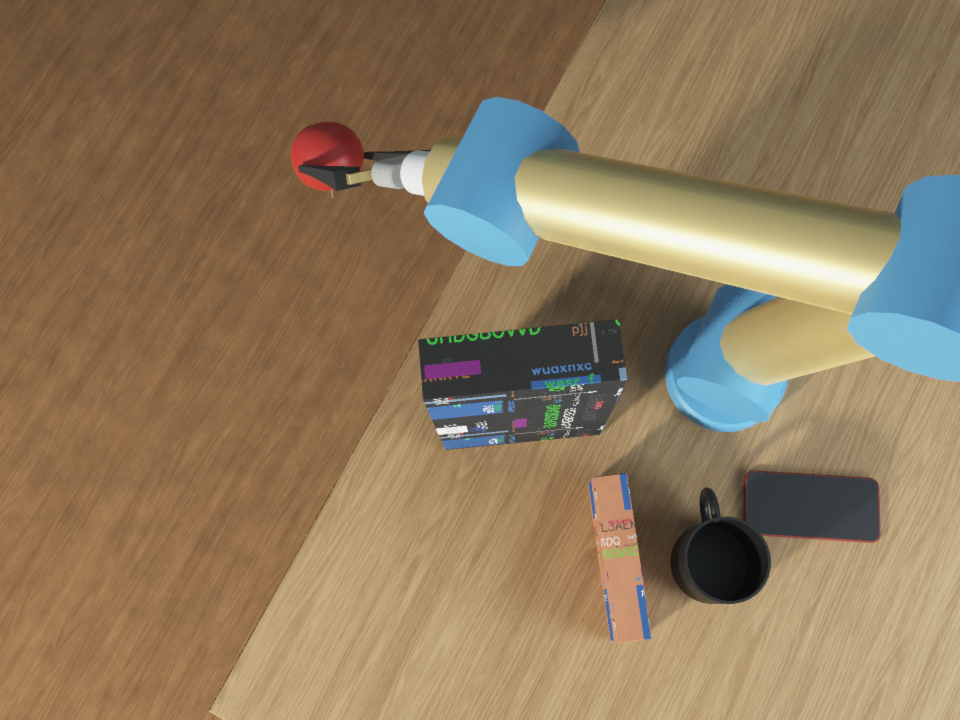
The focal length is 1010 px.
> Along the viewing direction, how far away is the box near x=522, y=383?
35.7 in
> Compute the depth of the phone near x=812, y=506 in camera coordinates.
45.7 in
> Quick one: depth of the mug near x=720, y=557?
45.5 in
